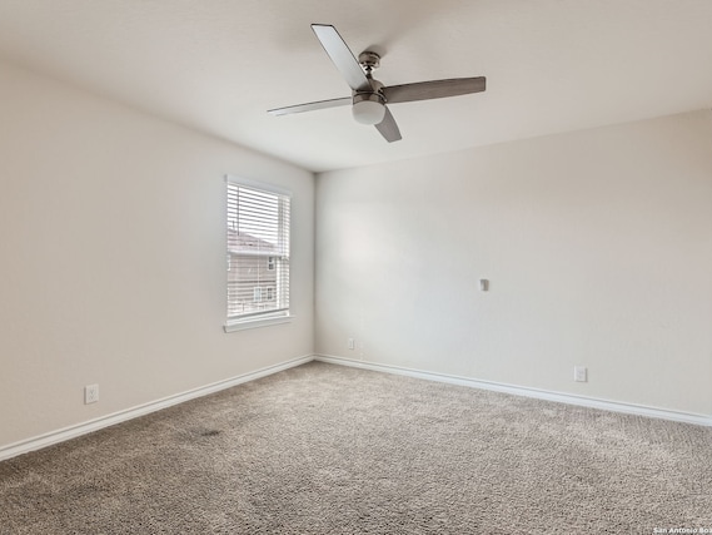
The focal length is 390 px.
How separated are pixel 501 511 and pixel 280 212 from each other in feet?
11.7

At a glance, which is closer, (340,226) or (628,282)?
(628,282)

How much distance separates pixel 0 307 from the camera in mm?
2400

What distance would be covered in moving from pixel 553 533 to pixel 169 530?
1.70m

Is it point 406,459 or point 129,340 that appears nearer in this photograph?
point 406,459

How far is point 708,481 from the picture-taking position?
207 cm

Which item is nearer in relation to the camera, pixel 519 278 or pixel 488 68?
pixel 488 68

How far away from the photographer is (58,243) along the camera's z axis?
265 centimetres

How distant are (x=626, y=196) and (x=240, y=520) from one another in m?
3.52

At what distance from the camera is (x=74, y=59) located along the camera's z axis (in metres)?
2.37

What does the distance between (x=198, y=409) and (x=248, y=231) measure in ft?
5.76

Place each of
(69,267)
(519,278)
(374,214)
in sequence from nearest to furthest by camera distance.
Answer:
(69,267)
(519,278)
(374,214)

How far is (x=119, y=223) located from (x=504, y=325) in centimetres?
338

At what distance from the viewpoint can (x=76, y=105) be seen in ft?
9.00

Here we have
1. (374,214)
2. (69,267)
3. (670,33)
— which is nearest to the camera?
(670,33)

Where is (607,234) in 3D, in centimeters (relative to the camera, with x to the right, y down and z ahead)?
(212, -27, 320)

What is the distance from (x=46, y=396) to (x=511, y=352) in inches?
143

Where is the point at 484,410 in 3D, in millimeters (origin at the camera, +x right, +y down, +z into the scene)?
(1077, 1187, 3203)

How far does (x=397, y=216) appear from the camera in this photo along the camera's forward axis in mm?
4334

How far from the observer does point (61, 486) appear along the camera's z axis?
211cm

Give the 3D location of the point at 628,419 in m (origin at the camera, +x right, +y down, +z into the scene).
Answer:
(2.15, 1.19, 2.99)

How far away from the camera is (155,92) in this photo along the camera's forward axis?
2779mm

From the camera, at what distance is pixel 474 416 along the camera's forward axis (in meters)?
3.07
